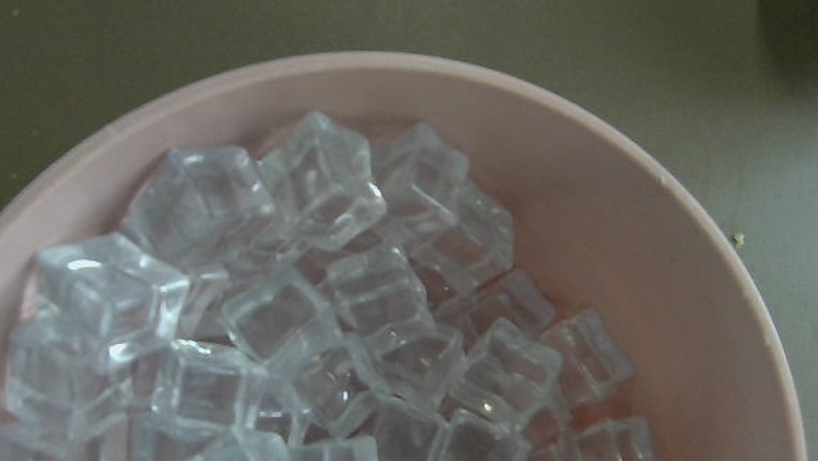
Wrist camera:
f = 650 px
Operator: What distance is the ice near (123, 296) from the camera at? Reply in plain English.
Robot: The ice near (123, 296) lies at roughly 13.9 centimetres from the camera.
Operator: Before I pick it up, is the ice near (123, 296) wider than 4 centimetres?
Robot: no
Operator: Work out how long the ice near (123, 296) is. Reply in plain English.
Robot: End to end, the ice near (123, 296) spans about 3.1 centimetres.
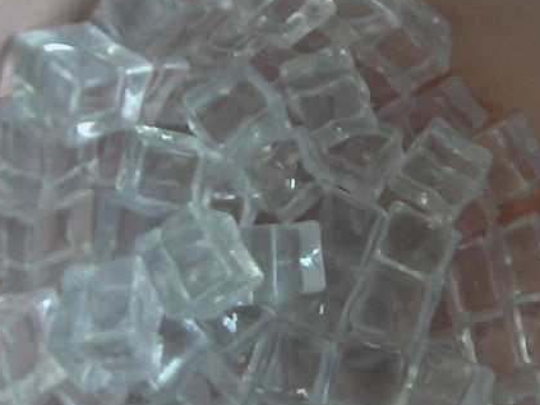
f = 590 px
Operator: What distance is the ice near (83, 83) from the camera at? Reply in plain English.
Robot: The ice near (83, 83) lies at roughly 13.7 centimetres from the camera.
